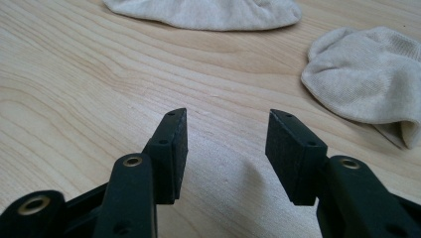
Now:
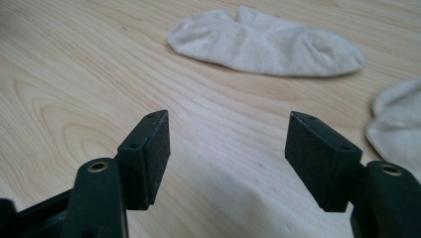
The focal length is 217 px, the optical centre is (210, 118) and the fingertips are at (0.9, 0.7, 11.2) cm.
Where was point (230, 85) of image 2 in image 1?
[170, 41]
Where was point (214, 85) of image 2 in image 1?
[153, 41]
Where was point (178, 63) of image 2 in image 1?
[114, 22]
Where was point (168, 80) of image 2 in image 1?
[102, 39]
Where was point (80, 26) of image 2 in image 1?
out of view
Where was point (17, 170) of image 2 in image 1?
out of view
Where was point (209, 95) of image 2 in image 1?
[147, 51]
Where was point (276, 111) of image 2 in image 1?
[216, 62]
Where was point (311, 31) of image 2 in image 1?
out of view
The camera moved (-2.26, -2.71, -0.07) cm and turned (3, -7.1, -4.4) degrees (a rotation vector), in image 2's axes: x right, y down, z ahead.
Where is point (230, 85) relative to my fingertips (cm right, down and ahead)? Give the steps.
Match in image 1: (170, 41)
Lens distortion: small
Corrected for the turn = (170, 41) rotated by (-3, 7.1, 4.4) degrees = (203, 53)
Shift in y = 53 - 85 = -32 px
Pixels from centre = 53 - 118 = -65 px
Depth = (focal length · move down - pixels from centre · move ahead) / shift = (217 · (-2.71) - (-65) · (-0.07)) / (-32) = (-588.07 - 4.55) / (-32) = -592.62 / (-32) = 18.5 cm
Right of the camera = (x - centre x) · depth / focal length = (230 - 210) · 18.5 / 217 = 1.7 cm
Down from the camera = (y - centre y) · depth / focal length = (85 - 118) · 18.5 / 217 = -2.8 cm
Offset = (right, down, depth) - fingertips = (1.7, -2.8, 18.5) - (0.9, 0.7, 11.2) = (0.8, -3.5, 7.3) cm
Between the fingers? no
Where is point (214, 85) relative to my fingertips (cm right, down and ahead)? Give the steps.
Match in image 1: (153, 41)
Lens distortion: small
Corrected for the turn = (153, 41) rotated by (-3, 7.1, 4.4) degrees = (187, 52)
Shift in y = 52 - 85 = -33 px
Pixels from centre = 52 - 118 = -66 px
Depth = (focal length · move down - pixels from centre · move ahead) / shift = (217 · (-2.71) - (-66) · (-0.07)) / (-33) = (-588.07 - 4.62) / (-33) = -592.69 / (-33) = 18.0 cm
Right of the camera = (x - centre x) · depth / focal length = (214 - 210) · 18.0 / 217 = 0.3 cm
Down from the camera = (y - centre y) · depth / focal length = (85 - 118) · 18.0 / 217 = -2.7 cm
Offset = (right, down, depth) - fingertips = (0.3, -2.7, 18.0) - (0.9, 0.7, 11.2) = (-0.6, -3.4, 6.8) cm
Between the fingers? no
